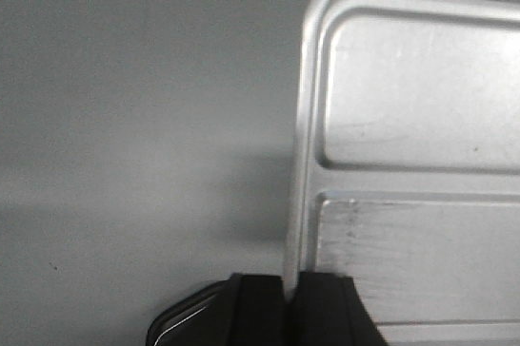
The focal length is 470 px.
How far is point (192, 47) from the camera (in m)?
0.98
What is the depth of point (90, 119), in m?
0.96
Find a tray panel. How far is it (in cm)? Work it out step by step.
Pixel: (445, 143)
Edges: (459, 170), (466, 25)
Apparent span = √((466 - 459)² + (170 - 25)²) = 145 px
Physical span ≈ 4.0 cm
Distance from the camera = focal length · physical span / apparent span = 470 · 4.0 / 145 = 13.0 cm
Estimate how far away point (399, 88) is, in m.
0.13
